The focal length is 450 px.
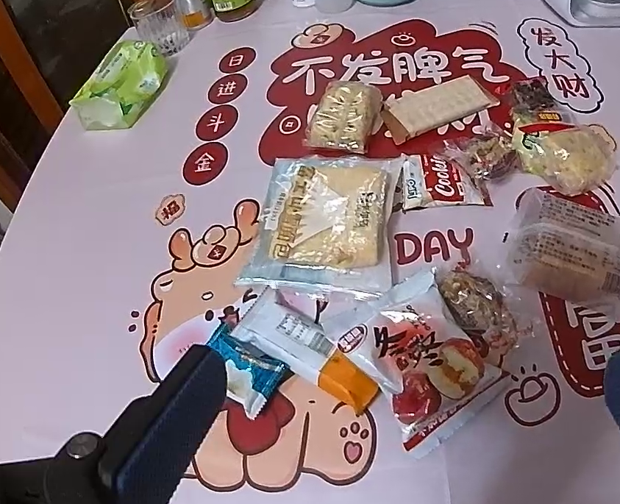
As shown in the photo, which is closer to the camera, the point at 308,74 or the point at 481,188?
the point at 481,188

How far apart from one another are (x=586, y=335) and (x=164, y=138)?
0.51m

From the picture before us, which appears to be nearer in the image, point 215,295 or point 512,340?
point 512,340

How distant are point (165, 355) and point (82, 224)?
21.7 cm

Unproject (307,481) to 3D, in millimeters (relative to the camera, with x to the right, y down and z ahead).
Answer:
(-9, 169, 305)

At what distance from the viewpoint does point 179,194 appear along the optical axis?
482 millimetres

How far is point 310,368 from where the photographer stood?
33.2 centimetres

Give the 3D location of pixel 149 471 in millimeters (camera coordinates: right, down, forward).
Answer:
(-35, 44, 81)

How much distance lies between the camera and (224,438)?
0.34m

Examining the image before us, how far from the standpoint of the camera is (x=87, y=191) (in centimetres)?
52.3

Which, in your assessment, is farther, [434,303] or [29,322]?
[29,322]

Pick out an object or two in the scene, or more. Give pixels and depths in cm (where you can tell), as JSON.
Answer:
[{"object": "clear-wrapped brown cake pack", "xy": [568, 250]}, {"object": "small blue wrapper", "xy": [248, 375], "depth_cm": 33.6}, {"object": "pink printed cloth", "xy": [68, 239], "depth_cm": 48.7}]

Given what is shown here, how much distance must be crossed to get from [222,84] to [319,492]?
501 mm

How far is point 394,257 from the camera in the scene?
1.274 feet

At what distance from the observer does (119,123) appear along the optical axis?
0.56 metres

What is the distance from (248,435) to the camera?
33.3 cm

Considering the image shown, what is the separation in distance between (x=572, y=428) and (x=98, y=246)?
1.603 feet

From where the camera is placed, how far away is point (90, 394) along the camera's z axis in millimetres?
378
